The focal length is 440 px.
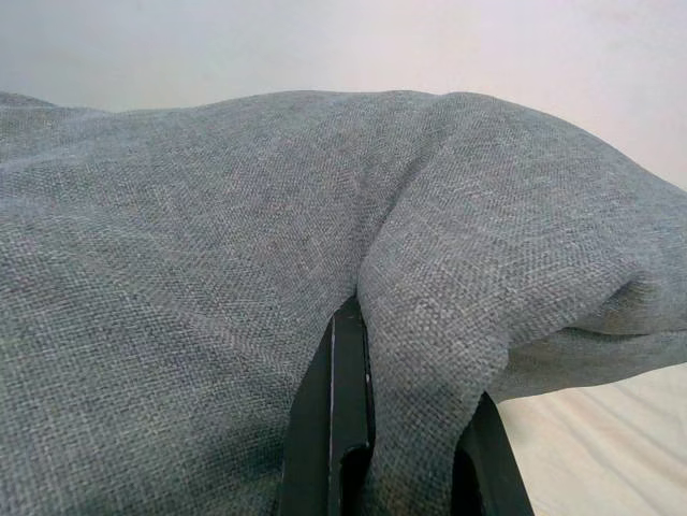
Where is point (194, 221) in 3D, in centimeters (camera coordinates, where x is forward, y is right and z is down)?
(10.2, -3.4, -0.7)

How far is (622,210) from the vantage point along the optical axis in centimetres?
8.6

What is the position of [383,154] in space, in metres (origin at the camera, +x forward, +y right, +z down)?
(0.118, 0.011, -0.027)

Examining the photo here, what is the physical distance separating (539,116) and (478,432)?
0.09 m

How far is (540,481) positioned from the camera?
1.398 ft

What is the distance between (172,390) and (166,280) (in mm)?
23

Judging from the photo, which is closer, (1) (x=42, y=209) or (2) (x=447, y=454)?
(2) (x=447, y=454)

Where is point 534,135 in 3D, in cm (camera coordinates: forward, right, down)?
(10.3, 4.5, -2.8)

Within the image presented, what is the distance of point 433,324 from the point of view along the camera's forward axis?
65mm

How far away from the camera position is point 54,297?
0.07 metres

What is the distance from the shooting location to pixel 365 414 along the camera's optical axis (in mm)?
65

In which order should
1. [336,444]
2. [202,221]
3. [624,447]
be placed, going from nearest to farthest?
1. [336,444]
2. [202,221]
3. [624,447]

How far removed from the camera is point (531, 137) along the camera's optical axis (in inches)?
4.04

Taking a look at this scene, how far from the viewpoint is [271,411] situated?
0.08 metres

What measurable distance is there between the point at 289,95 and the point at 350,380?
114 mm

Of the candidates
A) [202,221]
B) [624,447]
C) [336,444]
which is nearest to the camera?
[336,444]

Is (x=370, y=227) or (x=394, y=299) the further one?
(x=370, y=227)

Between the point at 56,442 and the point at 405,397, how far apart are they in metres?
0.05

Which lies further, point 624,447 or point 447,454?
point 624,447

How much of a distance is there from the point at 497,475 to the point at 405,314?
25mm

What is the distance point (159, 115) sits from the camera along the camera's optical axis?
0.13 metres

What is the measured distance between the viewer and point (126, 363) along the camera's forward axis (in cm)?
7.4

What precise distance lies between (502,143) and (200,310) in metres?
0.08
